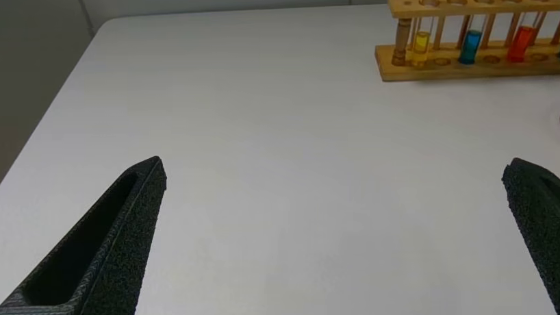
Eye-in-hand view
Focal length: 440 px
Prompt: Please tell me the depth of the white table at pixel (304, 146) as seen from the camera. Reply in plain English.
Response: From the lens, the white table at pixel (304, 146) is about 44.2cm away.

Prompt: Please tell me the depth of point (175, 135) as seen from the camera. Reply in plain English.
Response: From the lens, point (175, 135) is about 47.0cm away.

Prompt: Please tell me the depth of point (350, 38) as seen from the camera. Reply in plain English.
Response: From the lens, point (350, 38) is about 59.3cm away.

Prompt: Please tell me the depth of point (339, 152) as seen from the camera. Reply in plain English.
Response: From the lens, point (339, 152) is about 43.1cm away.

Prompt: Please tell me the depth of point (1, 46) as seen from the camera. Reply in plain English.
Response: From the lens, point (1, 46) is about 75.4cm away.

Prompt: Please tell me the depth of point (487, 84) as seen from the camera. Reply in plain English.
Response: From the lens, point (487, 84) is about 49.7cm away.

